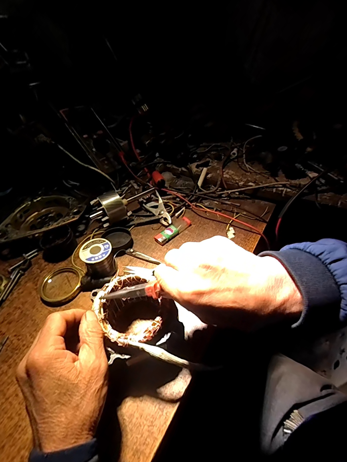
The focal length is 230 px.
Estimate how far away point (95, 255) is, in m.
0.371
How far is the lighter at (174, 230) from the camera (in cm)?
46.3
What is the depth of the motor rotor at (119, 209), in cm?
47.5
